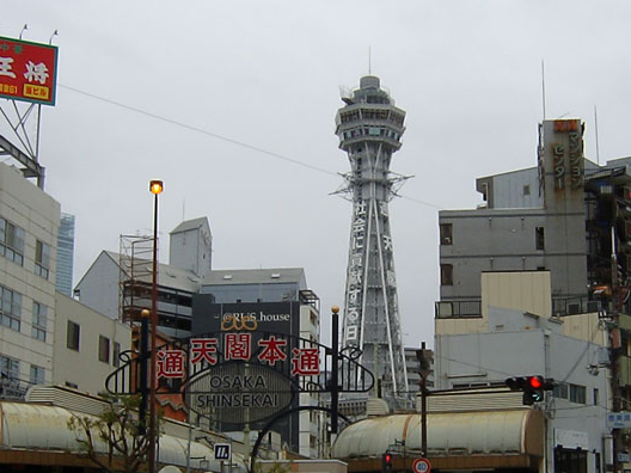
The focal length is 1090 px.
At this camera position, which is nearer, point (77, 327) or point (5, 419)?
point (5, 419)

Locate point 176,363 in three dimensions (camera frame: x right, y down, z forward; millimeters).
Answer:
(-5789, 5306, 45492)

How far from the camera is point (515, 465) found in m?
47.5

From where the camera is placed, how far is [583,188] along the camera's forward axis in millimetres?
77583

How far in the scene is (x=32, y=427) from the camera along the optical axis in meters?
38.3

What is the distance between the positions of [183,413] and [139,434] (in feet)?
78.9

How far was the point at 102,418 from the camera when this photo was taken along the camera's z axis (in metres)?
36.4

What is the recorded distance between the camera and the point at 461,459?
48378mm

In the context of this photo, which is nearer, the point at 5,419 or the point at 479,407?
the point at 5,419

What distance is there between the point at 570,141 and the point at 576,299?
1129cm

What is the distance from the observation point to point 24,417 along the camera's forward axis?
126 ft

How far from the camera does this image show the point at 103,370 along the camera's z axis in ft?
195

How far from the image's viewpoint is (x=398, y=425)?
2036 inches

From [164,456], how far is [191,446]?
443cm

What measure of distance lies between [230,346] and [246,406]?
492 cm

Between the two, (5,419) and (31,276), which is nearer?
(5,419)

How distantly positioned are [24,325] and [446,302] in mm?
32760

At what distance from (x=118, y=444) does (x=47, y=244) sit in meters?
15.2

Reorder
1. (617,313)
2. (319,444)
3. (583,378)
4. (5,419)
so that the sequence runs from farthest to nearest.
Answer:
(319,444) → (583,378) → (617,313) → (5,419)

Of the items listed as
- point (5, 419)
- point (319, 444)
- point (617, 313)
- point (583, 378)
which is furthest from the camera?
point (319, 444)

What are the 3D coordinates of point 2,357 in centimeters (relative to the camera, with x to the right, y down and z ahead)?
(-1343, 524, 4741)

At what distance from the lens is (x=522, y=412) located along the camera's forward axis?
159ft

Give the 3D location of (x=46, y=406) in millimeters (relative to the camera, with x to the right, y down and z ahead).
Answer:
(-9748, 6178, 39717)
